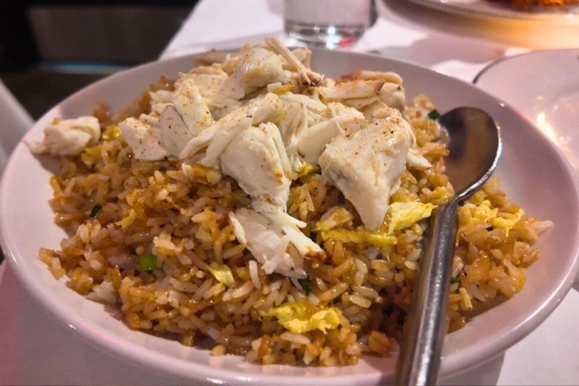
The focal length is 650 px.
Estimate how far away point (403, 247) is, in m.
0.29
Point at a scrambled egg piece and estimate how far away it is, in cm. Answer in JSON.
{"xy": [366, 235], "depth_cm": 28.4}
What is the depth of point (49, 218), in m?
0.32
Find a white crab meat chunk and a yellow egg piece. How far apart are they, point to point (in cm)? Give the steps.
White crab meat chunk: pixel (368, 165), depth ≈ 28.4 cm
Yellow egg piece: pixel (305, 317), depth ≈ 27.0 cm
Gap in the image plane ≈ 6.9 cm
Depth gap = 28.4 - 27.0 = 1.4 cm
Straight-line distance = √(gap in the image plane² + depth gap²) = √(6.9² + 1.4²) = 7.0 cm
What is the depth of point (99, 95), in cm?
39.6
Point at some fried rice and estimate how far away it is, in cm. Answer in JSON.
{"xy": [225, 286], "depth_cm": 28.0}
